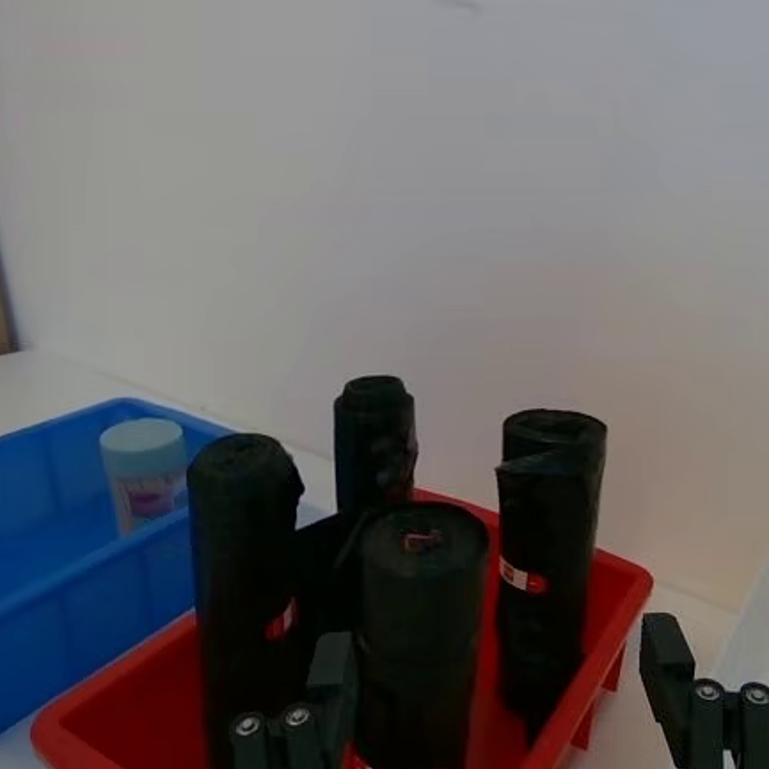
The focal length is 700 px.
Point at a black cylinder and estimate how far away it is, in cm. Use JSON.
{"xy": [245, 487], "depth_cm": 25.3}
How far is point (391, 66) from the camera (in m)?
0.463
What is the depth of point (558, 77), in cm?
41.0
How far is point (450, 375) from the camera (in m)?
0.524
